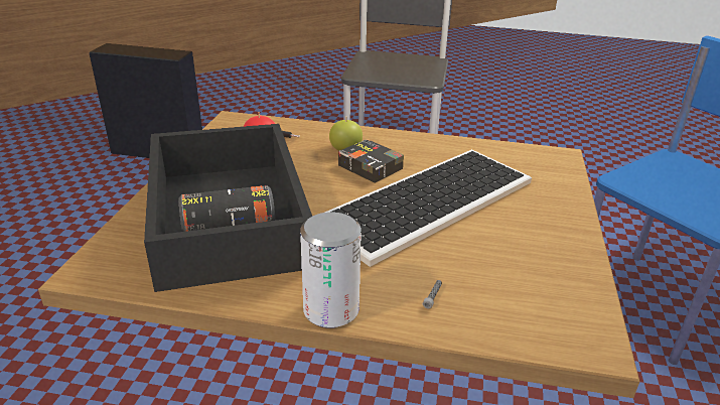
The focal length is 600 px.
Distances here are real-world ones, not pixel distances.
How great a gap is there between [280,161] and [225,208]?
161mm

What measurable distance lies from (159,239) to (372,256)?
0.867ft

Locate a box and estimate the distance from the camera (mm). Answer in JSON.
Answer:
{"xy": [371, 160], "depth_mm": 991}

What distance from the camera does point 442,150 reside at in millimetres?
1092

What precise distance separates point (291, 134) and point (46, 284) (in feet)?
1.650

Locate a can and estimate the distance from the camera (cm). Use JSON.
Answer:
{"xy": [226, 208], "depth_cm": 79.9}

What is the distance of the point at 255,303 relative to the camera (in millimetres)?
728

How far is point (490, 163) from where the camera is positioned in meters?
1.016

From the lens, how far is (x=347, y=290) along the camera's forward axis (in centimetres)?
66.8

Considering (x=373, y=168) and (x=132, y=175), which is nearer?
(x=373, y=168)

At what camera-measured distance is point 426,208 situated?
890 millimetres

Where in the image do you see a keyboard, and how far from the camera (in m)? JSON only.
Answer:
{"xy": [428, 203], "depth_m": 0.906}

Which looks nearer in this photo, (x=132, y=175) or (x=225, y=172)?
(x=225, y=172)

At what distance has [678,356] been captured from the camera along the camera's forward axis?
1.786 m

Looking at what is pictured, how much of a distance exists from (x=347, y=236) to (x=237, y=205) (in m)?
0.224

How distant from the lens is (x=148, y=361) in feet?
5.870

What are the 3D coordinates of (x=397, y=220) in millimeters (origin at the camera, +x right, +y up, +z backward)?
(54, -25, -860)

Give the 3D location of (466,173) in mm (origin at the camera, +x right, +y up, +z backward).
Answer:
(176, 47, -984)

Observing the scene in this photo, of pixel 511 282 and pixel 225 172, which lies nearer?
pixel 511 282

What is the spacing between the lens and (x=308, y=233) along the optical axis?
2.109ft
